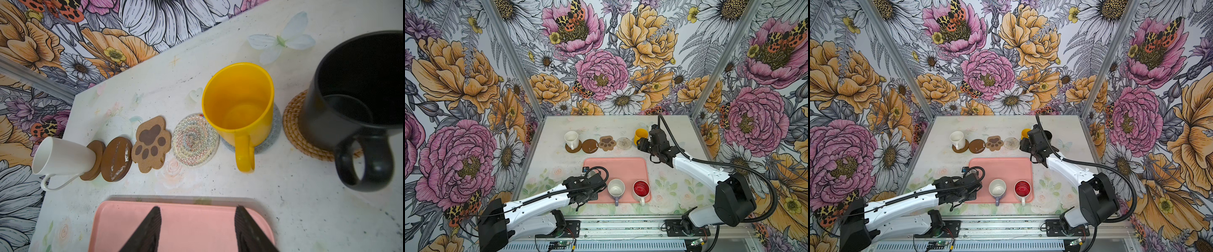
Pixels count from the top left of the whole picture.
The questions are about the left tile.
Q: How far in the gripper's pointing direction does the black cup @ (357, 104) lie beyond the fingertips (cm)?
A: Approximately 11.3 cm
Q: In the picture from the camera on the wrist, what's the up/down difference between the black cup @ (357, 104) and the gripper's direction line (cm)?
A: Up 3.8 cm
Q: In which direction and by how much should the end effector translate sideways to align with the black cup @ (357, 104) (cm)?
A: Right 20.6 cm
